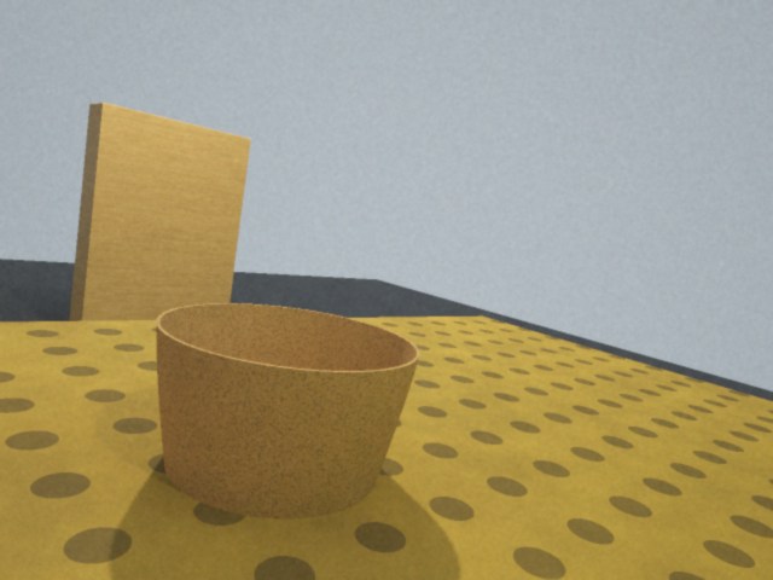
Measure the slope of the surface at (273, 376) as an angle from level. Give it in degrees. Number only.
84
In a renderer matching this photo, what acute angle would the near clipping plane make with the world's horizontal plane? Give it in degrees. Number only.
83
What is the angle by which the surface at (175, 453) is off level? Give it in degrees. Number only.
80
